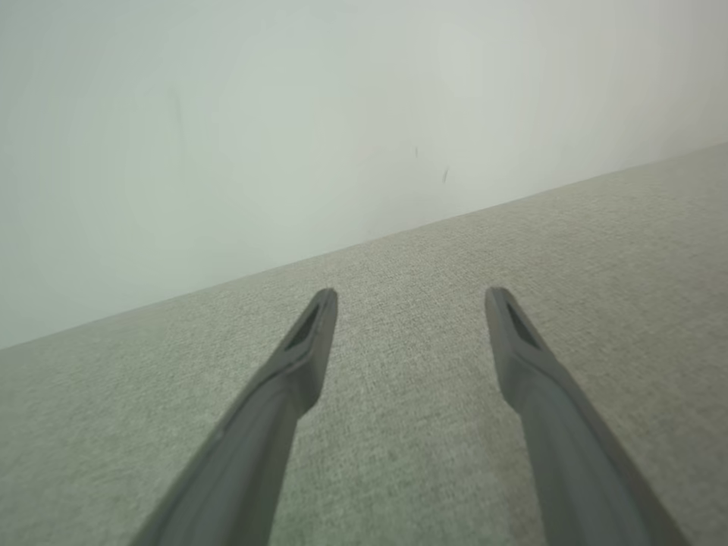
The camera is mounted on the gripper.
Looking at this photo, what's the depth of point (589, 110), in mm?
About 480mm.

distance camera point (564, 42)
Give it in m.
Roughly 0.438m.

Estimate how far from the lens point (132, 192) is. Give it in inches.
That's 16.0in.

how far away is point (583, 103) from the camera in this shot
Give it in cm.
Looks like 47.5cm.

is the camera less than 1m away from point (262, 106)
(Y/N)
Y

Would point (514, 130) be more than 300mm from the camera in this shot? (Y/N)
Y

